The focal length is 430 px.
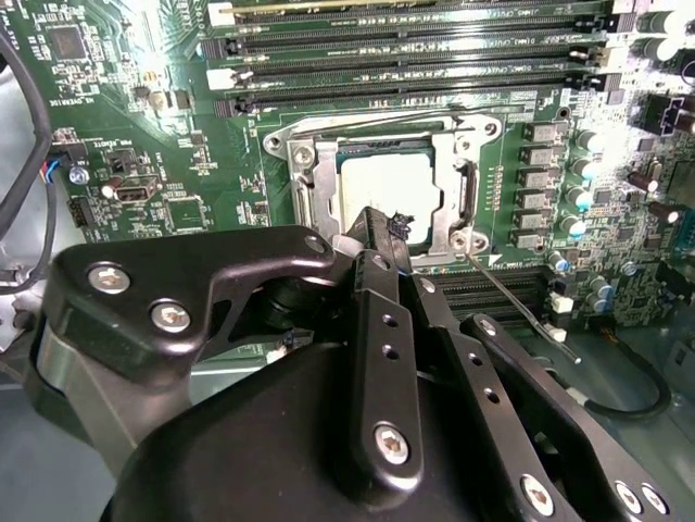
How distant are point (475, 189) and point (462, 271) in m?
0.046

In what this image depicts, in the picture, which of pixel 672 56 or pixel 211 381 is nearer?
pixel 672 56

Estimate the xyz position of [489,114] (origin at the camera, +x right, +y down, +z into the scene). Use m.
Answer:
(0.061, -0.062, 0.183)

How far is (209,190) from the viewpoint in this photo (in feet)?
0.640

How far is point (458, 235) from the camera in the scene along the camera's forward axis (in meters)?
0.203

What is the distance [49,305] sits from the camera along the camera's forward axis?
0.069 metres

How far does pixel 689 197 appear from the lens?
0.196 m

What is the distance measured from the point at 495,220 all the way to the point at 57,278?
18.5 centimetres

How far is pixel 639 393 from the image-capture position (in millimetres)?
207

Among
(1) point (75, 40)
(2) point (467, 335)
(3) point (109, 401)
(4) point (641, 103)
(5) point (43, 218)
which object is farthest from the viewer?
(5) point (43, 218)

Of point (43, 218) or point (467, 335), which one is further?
point (43, 218)

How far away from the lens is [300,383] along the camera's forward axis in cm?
7.6

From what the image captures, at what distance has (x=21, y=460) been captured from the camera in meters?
0.195

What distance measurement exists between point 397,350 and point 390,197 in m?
0.116

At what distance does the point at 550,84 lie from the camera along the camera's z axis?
0.585 ft

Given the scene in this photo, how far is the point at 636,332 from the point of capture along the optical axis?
0.244 metres

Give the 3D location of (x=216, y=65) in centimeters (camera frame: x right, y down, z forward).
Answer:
(-5.0, -7.5, 16.6)

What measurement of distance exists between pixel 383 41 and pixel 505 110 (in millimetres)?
60

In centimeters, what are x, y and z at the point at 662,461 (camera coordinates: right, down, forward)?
(13.3, 8.5, 17.8)

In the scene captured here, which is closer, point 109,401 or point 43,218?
point 109,401

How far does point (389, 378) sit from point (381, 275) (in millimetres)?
45

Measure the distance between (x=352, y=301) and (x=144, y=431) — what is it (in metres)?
0.054

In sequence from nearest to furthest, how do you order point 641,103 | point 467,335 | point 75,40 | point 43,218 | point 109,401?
point 109,401 → point 467,335 → point 75,40 → point 641,103 → point 43,218
